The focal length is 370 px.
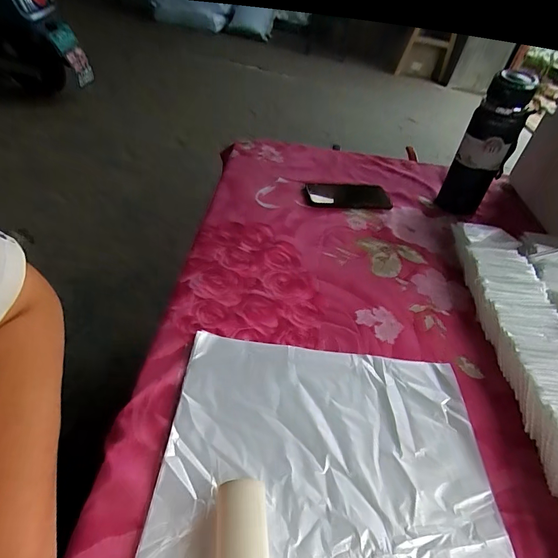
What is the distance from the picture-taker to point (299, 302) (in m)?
0.503

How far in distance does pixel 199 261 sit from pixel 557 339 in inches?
18.83

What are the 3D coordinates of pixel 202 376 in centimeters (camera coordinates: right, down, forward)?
(-8.3, 10.6, 40.3)

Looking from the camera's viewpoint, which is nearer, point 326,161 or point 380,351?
point 380,351

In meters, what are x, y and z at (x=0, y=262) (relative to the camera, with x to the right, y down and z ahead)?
(-0.204, -0.012, 0.272)

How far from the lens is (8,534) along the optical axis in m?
0.242

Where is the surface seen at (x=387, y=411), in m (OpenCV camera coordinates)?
(0.117, 0.143, 0.400)

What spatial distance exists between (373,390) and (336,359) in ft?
0.178

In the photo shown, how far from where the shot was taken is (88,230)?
1721 mm

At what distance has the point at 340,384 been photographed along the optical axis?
41.6 centimetres

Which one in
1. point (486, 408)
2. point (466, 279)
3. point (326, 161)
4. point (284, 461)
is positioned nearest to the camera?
point (284, 461)

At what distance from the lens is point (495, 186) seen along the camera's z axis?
0.766 metres

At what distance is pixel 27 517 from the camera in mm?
249

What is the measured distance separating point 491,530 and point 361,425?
136mm

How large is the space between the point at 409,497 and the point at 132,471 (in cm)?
25.3

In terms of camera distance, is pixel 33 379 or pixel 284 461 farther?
pixel 284 461

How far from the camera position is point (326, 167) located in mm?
740

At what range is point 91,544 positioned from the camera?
298mm

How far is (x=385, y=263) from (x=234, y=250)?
9.33 inches

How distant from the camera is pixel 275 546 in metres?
0.303

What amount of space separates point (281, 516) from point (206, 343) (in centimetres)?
19.1

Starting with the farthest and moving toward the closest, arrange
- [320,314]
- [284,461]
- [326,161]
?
[326,161] > [320,314] > [284,461]

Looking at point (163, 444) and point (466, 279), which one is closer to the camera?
point (163, 444)
